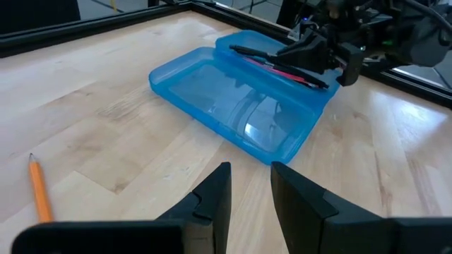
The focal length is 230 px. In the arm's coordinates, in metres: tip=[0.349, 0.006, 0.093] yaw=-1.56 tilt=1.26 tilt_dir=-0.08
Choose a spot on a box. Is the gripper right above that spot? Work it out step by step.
Box: at (240, 112)
Where the gripper would land: below the picture
Gap right in the picture ≈ 0.032 m
Gap up in the picture ≈ 0.188 m
Picture right, in the arm's axes = (cos(yaw), sin(yaw)) = (cos(-1.56), sin(-1.56)) = (0.011, -1.000)
Picture up, in the arm's axes = (-sin(yaw), cos(yaw)) = (1.000, 0.011)
Move = gap right * picture right + gap up * picture up = 0.032 * (0.011, -1.000) + 0.188 * (1.000, 0.011) = (0.188, -0.030) m
New position = tip + move = (0.349, 0.006) + (0.188, -0.030) = (0.537, -0.024) m
Distance to move = sqrt(0.188^2 + (-0.030)^2) = 0.190 m
Lined up (within 0.02 m)? 0.190 >= 0.02, so no
